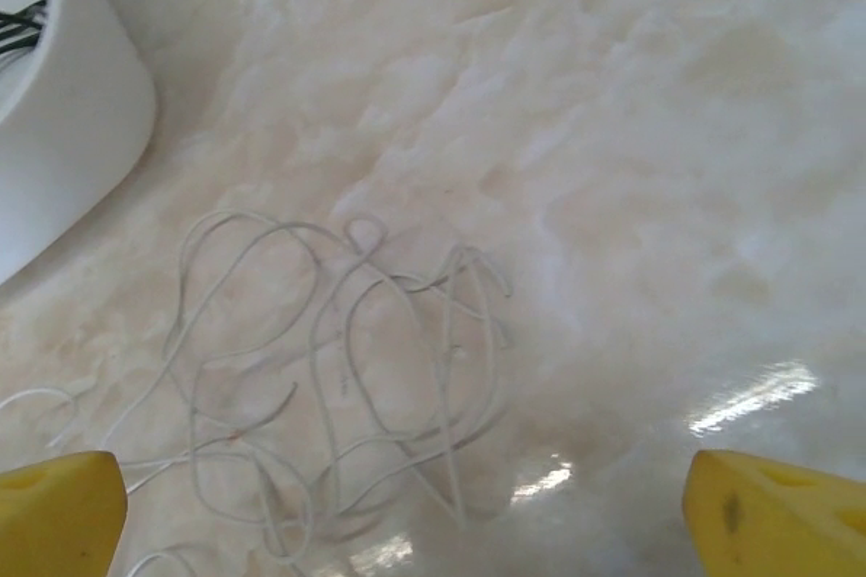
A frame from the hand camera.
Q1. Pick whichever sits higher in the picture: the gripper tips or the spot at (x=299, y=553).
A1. the gripper tips

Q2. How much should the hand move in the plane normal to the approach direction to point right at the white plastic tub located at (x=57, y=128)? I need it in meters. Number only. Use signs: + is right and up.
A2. [-0.124, 0.028]

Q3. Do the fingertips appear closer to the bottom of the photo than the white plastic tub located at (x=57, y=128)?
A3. yes

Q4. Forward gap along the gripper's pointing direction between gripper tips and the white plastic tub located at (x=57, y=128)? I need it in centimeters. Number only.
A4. 13.6

